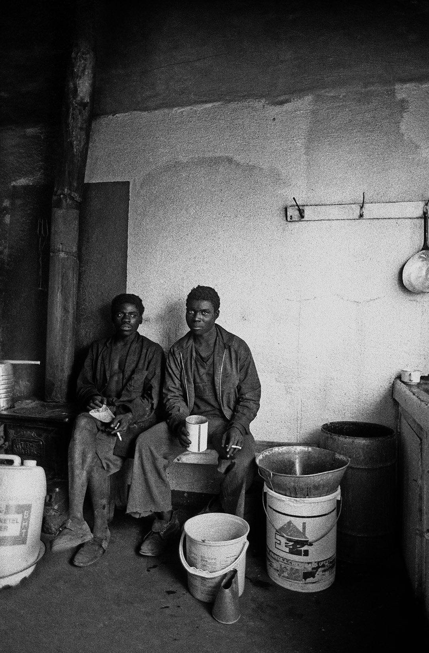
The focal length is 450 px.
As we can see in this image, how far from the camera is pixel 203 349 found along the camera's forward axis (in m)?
3.49

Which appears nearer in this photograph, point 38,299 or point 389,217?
point 389,217

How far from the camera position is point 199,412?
346cm

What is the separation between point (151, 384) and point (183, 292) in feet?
2.82

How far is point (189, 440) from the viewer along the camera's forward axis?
2887 mm

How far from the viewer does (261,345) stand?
372cm

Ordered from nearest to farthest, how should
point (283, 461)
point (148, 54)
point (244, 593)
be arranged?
point (244, 593)
point (283, 461)
point (148, 54)

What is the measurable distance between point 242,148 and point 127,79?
47.2 inches

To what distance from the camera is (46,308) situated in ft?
13.8

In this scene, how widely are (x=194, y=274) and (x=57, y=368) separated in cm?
139

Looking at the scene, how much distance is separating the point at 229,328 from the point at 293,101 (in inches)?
76.4

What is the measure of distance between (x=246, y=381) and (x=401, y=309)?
1.32m

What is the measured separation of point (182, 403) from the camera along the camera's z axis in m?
3.40

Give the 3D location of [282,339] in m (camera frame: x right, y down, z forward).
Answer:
(0.55, 0.11, 3.68)

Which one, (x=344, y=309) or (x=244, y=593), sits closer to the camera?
(x=244, y=593)

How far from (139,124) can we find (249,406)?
2659 mm

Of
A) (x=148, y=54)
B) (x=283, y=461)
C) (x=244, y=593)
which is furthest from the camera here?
(x=148, y=54)

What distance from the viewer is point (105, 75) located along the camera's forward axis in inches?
155

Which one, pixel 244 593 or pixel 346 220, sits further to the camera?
pixel 346 220

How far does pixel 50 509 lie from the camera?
3.32 m

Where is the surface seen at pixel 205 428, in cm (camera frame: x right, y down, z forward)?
(-6, 65, 287)

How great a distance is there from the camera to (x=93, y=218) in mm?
4066

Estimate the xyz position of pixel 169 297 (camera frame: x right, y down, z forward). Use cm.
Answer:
(-39, -25, 390)
